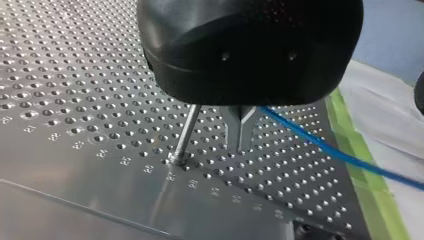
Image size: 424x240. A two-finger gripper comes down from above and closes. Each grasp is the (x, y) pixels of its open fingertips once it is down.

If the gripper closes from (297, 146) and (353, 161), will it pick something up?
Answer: No

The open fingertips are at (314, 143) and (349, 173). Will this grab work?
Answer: Yes

